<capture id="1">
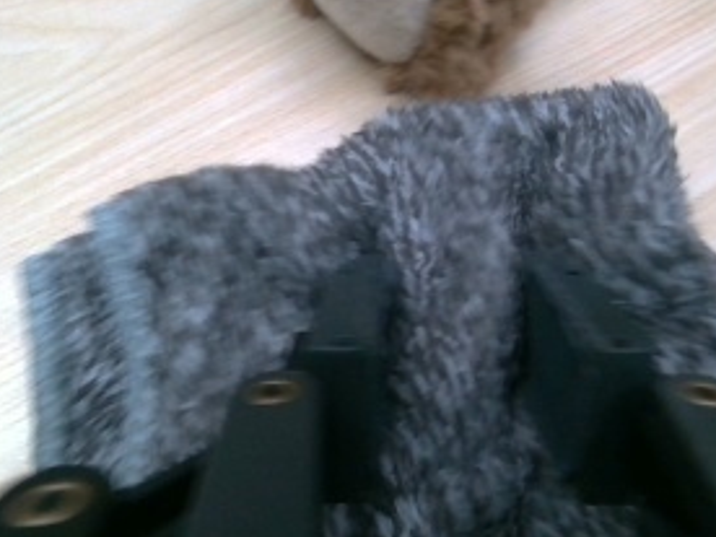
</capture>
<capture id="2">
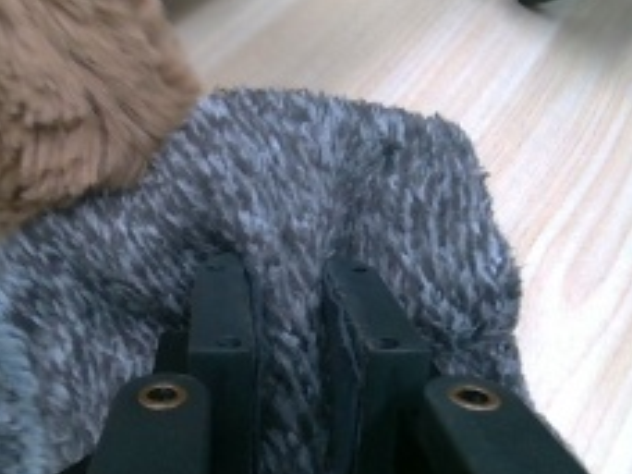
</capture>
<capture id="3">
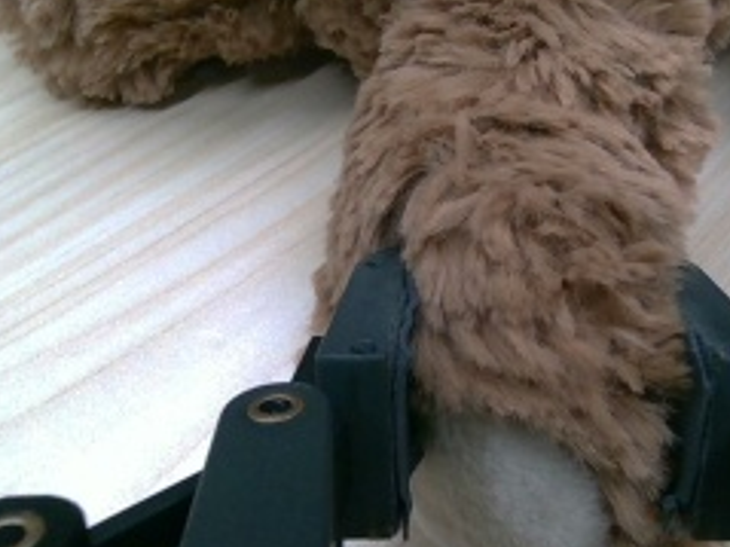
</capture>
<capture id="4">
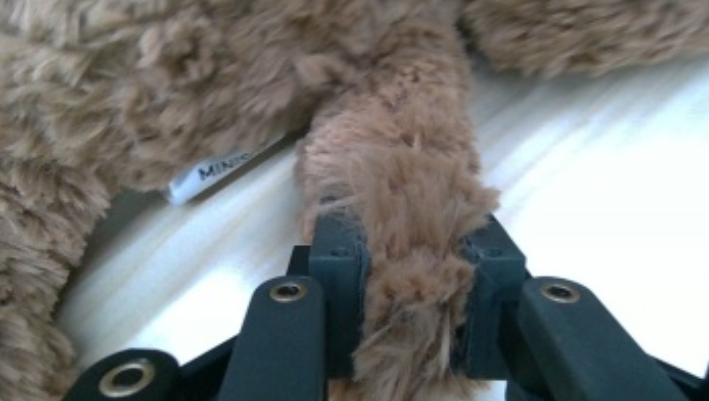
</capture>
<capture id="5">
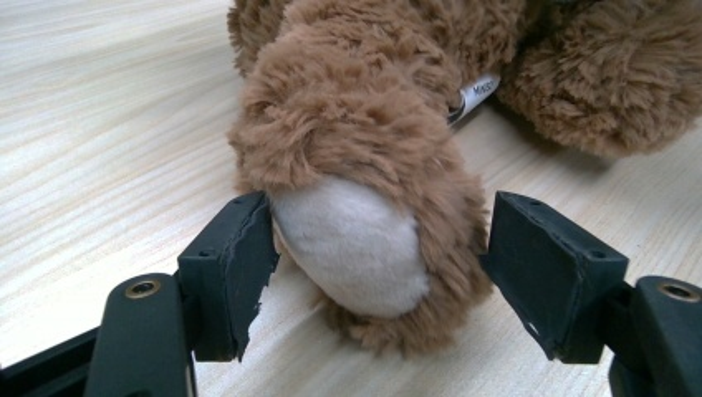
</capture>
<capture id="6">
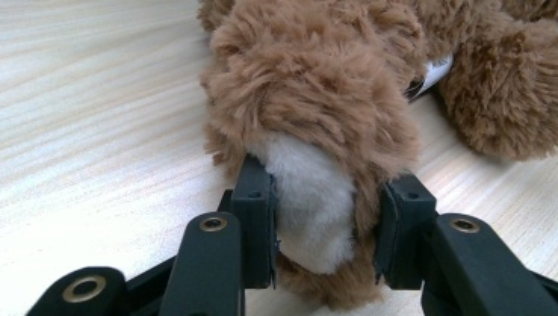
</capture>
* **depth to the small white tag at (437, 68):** 16 cm
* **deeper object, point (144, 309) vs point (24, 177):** Point (24, 177)
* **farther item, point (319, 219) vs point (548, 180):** Point (548, 180)
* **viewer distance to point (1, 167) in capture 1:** 14 cm
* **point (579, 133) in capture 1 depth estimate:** 11 cm
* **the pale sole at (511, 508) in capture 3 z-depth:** 7 cm
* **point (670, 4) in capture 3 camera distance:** 10 cm
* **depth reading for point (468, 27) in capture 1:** 12 cm
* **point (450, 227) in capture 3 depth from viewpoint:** 8 cm
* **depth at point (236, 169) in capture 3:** 17 cm
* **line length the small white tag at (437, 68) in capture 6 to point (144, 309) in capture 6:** 16 cm
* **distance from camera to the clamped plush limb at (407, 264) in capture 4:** 8 cm
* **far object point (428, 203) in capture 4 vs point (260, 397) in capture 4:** Point (428, 203) in capture 4
